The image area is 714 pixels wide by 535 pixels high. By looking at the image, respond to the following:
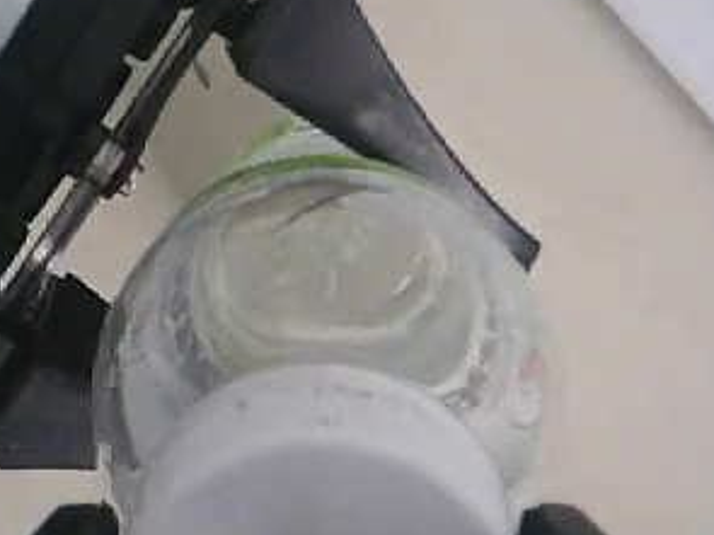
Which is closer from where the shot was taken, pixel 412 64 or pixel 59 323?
pixel 59 323

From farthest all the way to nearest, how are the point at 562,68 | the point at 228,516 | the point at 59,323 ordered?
the point at 562,68 → the point at 59,323 → the point at 228,516

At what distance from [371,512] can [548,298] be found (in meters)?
0.231

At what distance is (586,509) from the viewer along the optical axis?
1.082 ft

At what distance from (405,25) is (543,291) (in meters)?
0.083

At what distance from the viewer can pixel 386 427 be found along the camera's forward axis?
107mm

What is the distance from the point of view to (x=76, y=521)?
0.358 feet

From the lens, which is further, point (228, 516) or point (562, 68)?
point (562, 68)

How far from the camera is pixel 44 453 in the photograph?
0.685ft

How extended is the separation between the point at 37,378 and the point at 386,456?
0.115 meters

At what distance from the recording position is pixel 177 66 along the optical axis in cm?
20.2

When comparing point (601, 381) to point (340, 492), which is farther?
point (601, 381)

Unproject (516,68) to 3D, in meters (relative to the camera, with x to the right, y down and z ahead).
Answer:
(0.044, -0.054, 0.329)

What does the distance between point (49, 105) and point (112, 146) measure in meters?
0.012

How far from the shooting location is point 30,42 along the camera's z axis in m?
0.189

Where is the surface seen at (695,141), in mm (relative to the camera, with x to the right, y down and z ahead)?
(90, -34, 324)

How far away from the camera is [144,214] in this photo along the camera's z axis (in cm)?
33.3

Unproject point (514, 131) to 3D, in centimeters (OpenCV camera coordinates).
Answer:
(4.3, -3.7, 32.9)

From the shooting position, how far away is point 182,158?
1.091ft

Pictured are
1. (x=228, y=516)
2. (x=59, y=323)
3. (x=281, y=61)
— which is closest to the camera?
(x=228, y=516)

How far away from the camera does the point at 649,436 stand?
1.075ft

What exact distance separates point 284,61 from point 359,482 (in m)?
0.110

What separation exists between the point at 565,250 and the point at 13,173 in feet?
0.579
